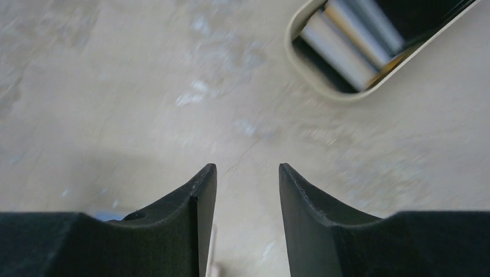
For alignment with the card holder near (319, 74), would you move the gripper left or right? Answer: Right.
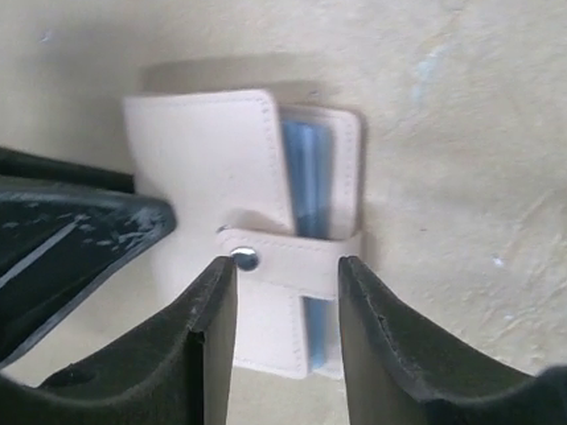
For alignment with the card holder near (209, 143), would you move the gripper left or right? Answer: Left.
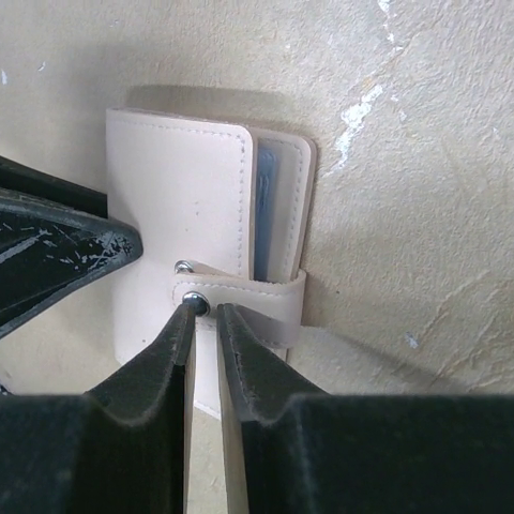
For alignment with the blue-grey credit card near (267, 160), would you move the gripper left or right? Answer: Right.
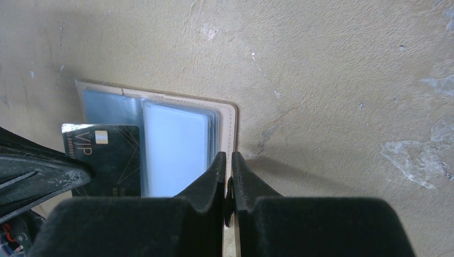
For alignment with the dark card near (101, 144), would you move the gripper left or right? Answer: Left.
